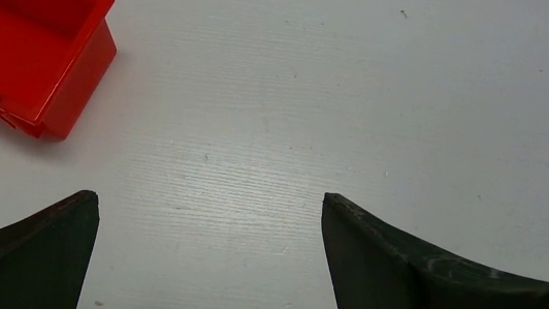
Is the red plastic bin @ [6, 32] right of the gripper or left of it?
left

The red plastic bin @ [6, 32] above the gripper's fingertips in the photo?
yes

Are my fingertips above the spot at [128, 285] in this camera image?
yes

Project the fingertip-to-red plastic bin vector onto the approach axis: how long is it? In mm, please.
257

